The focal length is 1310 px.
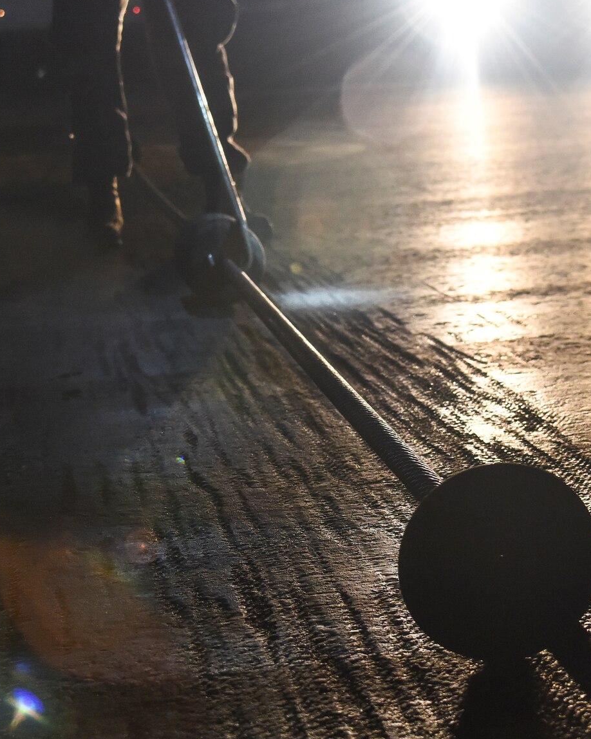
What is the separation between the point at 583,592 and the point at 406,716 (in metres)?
0.36

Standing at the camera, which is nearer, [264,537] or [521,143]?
[264,537]

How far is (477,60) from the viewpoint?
19.5 m

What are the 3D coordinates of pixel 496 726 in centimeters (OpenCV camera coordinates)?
(27, 49, 180)

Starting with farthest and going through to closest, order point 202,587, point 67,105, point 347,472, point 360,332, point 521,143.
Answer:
point 67,105
point 521,143
point 360,332
point 347,472
point 202,587

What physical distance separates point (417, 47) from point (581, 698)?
21860mm

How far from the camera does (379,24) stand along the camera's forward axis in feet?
84.5

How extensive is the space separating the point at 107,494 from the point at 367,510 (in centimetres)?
58

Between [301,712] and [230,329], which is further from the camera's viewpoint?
[230,329]

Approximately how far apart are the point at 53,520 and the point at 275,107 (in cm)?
1215

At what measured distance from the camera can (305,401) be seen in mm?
3404

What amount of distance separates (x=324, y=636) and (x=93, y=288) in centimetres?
323

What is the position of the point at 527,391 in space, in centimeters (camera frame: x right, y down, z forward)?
(60, 6, 337)

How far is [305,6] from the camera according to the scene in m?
25.4

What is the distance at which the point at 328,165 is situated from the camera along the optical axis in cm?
873

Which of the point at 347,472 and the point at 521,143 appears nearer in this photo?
the point at 347,472

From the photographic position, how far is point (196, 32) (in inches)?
244

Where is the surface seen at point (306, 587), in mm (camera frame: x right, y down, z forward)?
(20, 378, 2291)

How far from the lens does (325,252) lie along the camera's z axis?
18.3 feet

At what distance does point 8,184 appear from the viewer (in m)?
9.03

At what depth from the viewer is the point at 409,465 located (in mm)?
2328

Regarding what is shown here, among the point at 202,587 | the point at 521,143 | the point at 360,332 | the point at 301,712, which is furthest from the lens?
the point at 521,143

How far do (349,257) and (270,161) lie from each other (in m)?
3.88
